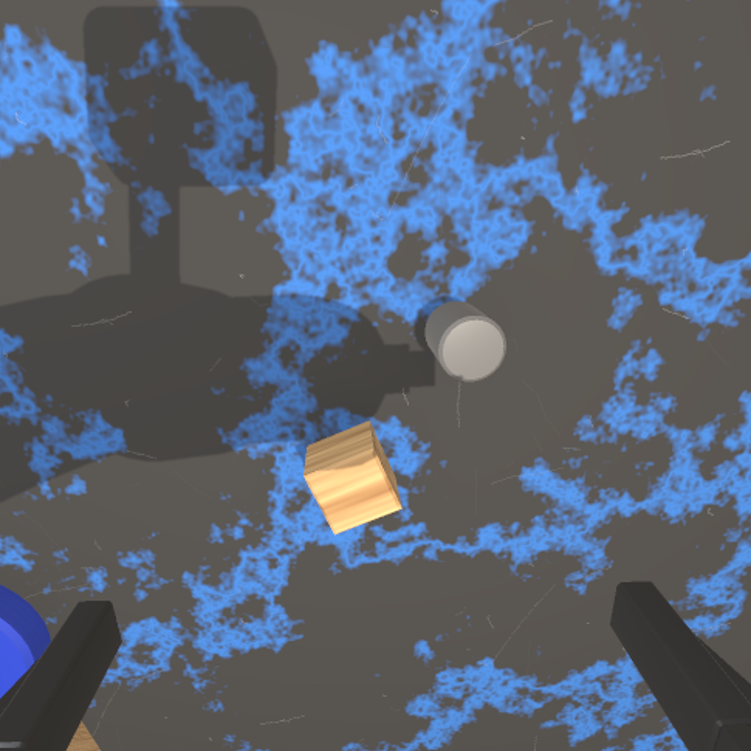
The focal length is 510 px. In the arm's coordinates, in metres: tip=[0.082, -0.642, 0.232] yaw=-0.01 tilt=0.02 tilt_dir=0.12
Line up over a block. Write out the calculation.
Block: pixel (352, 477)
Going straight down, the gripper lands at: (348, 382)
Gap right in the image ≈ -0.001 m
Gap up in the image ≈ -0.033 m
Image right, in the arm's axes = (cos(yaw), sin(yaw)) = (cos(-0.01), sin(-0.01)) = (1.000, -0.010)
Image up, in the arm's axes = (-sin(yaw), cos(yaw)) = (0.010, 1.000)
Move = gap right * image right + gap up * image up = -0.001 * (1.000, -0.010) + (-0.033) * (0.010, 1.000) = (-0.001, -0.033) m
New position = tip + move = (0.082, -0.642) + (-0.001, -0.033) = (0.081, -0.675) m
Distance to move = sqrt((-0.001)^2 + (-0.033)^2) = 0.033 m
Lined up to begin with (within 0.02 m)? 0.033 >= 0.02, so no
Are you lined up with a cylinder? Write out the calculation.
Cylinder: pixel (465, 341)
Going straight down, the gripper lands at: (348, 382)
Gap right in the image ≈ 0.047 m
Gap up in the image ≈ 0.027 m
Image right, in the arm's axes = (cos(yaw), sin(yaw)) = (cos(-0.01), sin(-0.01)) = (1.000, -0.010)
Image up, in the arm's axes = (-sin(yaw), cos(yaw)) = (0.010, 1.000)
Move = gap right * image right + gap up * image up = 0.047 * (1.000, -0.010) + 0.027 * (0.010, 1.000) = (0.047, 0.027) m
New position = tip + move = (0.082, -0.642) + (0.047, 0.027) = (0.129, -0.615) m
Distance to move = sqrt(0.047^2 + 0.027^2) = 0.054 m
Lined up (within 0.02 m)? 0.054 >= 0.02, so no
